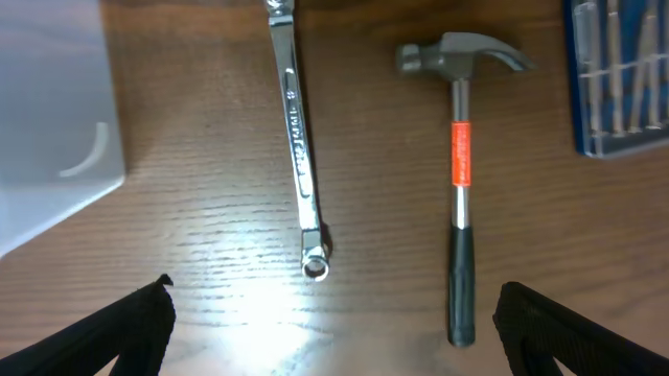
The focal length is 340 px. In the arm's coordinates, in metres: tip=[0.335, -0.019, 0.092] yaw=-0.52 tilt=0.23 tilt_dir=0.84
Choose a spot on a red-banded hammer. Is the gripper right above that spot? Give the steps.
Red-banded hammer: at (458, 178)
Going straight down, the gripper lands at: (323, 210)
Offset right in the picture ≈ 0.072 m
Offset up in the picture ≈ 0.021 m
Picture right, in the arm's axes = (cos(yaw), sin(yaw)) = (cos(-0.52), sin(-0.52)) = (0.868, -0.497)
Picture up, in the arm's axes = (-sin(yaw), cos(yaw)) = (0.497, 0.868)
Move = offset right · picture right + offset up · picture up = 0.072 · (0.868, -0.497) + 0.021 · (0.497, 0.868) = (0.073, -0.018) m
New position = tip + move = (0.335, -0.019) + (0.073, -0.018) = (0.408, -0.037) m
Distance to move = √(0.073² + (-0.018)²) = 0.075 m
Lined up (within 0.02 m)? 0.075 ≥ 0.02, so no
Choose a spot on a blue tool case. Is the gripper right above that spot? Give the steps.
Blue tool case: at (617, 73)
Going straight down, the gripper lands at: (323, 210)
Offset right in the picture ≈ 0.149 m
Offset up in the picture ≈ 0.076 m
Picture right, in the arm's axes = (cos(yaw), sin(yaw)) = (cos(-0.52), sin(-0.52)) = (0.868, -0.497)
Picture up, in the arm's axes = (-sin(yaw), cos(yaw)) = (0.497, 0.868)
Move = offset right · picture right + offset up · picture up = 0.149 · (0.868, -0.497) + 0.076 · (0.497, 0.868) = (0.167, -0.008) m
New position = tip + move = (0.335, -0.019) + (0.167, -0.008) = (0.502, -0.027) m
Distance to move = √(0.167² + (-0.008)²) = 0.167 m
Lined up (within 0.02 m)? 0.167 ≥ 0.02, so no
